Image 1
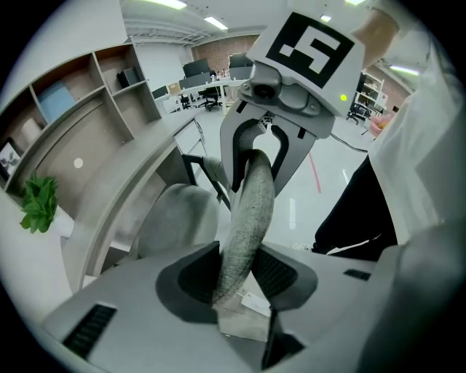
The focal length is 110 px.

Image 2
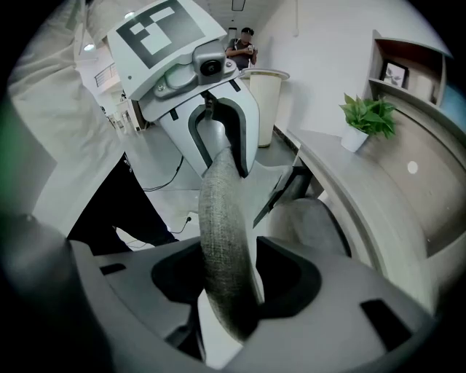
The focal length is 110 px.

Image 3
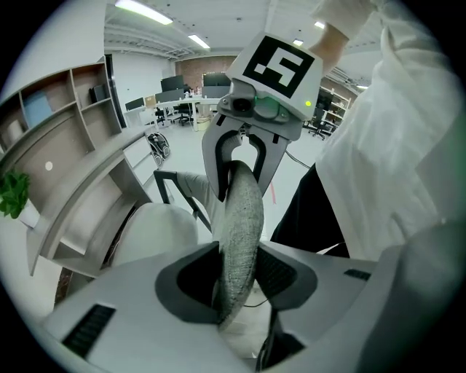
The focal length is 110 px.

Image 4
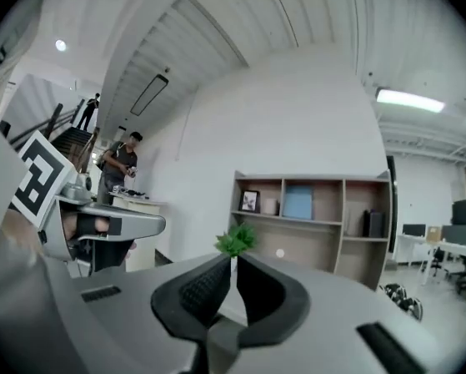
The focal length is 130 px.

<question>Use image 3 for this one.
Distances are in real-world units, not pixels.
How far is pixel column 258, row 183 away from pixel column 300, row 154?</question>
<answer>Roughly 246.0 centimetres.</answer>
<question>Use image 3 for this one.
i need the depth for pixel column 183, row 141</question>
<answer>The camera is 207.9 centimetres from pixel column 183, row 141.</answer>
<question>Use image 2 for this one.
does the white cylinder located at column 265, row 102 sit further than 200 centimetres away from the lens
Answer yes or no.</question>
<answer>No.</answer>
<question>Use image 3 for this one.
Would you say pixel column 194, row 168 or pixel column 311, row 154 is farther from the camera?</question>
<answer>It's pixel column 311, row 154.</answer>
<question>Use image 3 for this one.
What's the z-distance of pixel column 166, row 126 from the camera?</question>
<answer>Approximately 295.9 centimetres.</answer>
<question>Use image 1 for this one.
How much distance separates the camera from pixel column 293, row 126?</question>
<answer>Its depth is about 9.3 centimetres.</answer>
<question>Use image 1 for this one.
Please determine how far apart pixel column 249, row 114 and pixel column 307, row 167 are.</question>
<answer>I get 136.0 centimetres.</answer>
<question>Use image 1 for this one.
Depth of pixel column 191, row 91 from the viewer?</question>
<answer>I'd estimate 199.0 centimetres.</answer>
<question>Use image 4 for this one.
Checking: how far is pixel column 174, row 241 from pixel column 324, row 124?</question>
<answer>It comes to 173.0 centimetres.</answer>
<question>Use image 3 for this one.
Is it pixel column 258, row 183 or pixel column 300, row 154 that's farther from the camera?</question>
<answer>Pixel column 300, row 154 is further.</answer>
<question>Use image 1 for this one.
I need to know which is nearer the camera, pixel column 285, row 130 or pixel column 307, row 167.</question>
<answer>The nearer one is pixel column 285, row 130.</answer>
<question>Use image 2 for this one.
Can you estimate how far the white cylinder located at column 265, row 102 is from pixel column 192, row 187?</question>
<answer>About 106.1 centimetres, straight-line.</answer>
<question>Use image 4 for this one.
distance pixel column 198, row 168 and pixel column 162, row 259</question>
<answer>Just about 121.6 centimetres.</answer>
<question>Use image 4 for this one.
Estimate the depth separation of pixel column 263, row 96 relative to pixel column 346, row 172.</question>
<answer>That's about 41.6 centimetres.</answer>
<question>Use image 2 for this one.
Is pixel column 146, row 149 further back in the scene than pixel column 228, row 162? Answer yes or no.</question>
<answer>Yes.</answer>
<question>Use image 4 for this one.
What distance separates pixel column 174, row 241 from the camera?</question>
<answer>About 126.1 centimetres from the camera.</answer>
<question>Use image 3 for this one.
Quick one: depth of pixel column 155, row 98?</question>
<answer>That's 188.3 centimetres.</answer>
